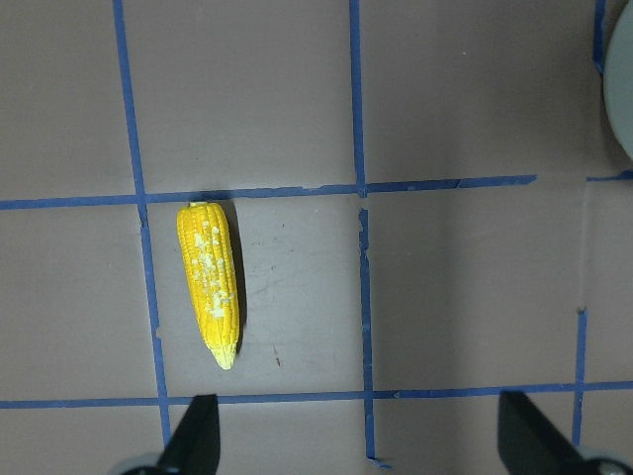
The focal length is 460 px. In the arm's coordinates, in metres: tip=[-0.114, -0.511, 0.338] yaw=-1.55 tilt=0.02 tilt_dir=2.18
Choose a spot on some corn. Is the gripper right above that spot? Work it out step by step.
Corn: at (203, 228)
Going straight down, the gripper lands at: (339, 252)
Gap right in the picture ≈ -0.133 m
Gap up in the picture ≈ 0.035 m
Picture right, in the arm's axes = (cos(yaw), sin(yaw)) = (cos(-1.55), sin(-1.55)) = (0.021, -1.000)
Picture up, in the arm's axes = (-sin(yaw), cos(yaw)) = (1.000, 0.021)
Move = gap right × picture right + gap up × picture up = -0.133 × (0.021, -1.000) + 0.035 × (1.000, 0.021) = (0.032, 0.134) m
New position = tip + move = (-0.114, -0.511) + (0.032, 0.134) = (-0.082, -0.377) m
Distance to move = √(0.032² + 0.134²) = 0.138 m
Lined up (within 0.02 m)? 0.138 ≥ 0.02, so no
